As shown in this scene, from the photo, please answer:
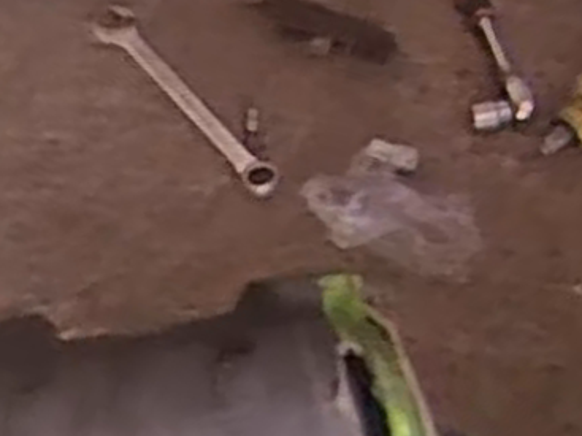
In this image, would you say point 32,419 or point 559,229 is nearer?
point 32,419

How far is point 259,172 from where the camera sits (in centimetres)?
95.2

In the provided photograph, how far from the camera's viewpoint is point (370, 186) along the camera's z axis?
0.93 m

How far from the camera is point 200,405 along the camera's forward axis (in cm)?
20.1

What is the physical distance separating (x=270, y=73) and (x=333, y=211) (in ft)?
0.49

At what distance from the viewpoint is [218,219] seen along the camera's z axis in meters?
0.95

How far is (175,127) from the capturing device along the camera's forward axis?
3.280 ft

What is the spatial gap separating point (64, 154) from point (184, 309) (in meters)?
0.17

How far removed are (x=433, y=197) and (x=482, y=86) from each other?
12.1 centimetres

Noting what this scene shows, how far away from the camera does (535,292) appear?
912 mm

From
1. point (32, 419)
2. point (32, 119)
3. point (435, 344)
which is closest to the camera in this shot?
point (32, 419)

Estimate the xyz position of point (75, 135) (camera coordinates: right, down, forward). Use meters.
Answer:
(-0.169, -0.065, 0.999)

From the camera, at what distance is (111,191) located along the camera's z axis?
971 mm

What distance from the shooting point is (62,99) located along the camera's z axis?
101.6cm

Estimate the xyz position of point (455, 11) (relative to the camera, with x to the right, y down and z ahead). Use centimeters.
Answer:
(13.7, -17.1, 105.6)

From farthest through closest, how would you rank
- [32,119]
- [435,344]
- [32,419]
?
1. [32,119]
2. [435,344]
3. [32,419]

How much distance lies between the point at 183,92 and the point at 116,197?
104 mm

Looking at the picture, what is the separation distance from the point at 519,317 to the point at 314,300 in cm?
70.0

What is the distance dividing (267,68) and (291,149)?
0.07m

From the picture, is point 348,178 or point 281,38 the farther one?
point 281,38

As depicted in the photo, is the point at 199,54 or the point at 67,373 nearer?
the point at 67,373

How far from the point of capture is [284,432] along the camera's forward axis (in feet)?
0.65

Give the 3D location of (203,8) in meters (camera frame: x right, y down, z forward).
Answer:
(-0.071, -0.171, 1.038)
